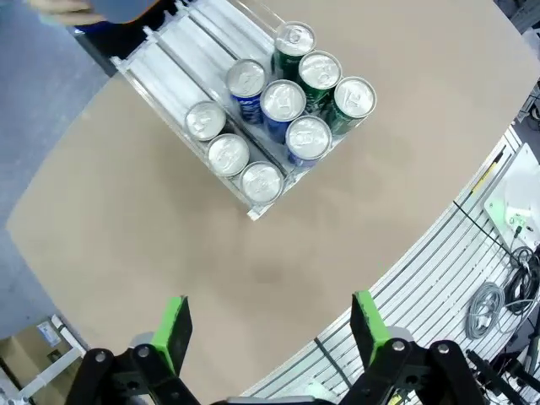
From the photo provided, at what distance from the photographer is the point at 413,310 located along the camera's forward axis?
62.3 cm

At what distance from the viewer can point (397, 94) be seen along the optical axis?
475 millimetres

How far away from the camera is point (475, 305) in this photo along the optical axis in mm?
608

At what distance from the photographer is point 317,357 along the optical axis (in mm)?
630

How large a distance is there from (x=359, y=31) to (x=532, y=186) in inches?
20.18

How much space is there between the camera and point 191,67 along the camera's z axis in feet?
1.55

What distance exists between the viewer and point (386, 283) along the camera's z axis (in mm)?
620

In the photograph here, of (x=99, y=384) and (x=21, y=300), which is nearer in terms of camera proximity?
(x=99, y=384)

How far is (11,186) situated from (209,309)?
1724 mm

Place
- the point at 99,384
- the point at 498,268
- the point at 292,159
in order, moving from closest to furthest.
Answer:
the point at 99,384 < the point at 292,159 < the point at 498,268

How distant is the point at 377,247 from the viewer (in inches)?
19.17

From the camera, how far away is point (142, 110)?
481mm

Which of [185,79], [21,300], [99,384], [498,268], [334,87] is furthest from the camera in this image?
[21,300]

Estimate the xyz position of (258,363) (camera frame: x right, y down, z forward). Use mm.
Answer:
(-22, 285, 498)

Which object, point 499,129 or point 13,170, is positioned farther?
point 13,170

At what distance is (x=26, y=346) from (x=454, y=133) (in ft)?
6.28

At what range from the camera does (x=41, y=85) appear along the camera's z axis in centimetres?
134.6

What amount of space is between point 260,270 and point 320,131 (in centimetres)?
25.5

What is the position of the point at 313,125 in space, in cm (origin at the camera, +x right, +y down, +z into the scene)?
(4.9, -9.1, 33.8)

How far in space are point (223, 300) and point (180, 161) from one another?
9.59 inches

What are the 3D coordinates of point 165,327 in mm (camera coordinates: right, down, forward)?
(-43, 50, 112)

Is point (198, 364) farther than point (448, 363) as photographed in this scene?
Yes

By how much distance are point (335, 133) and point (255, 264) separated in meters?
0.24
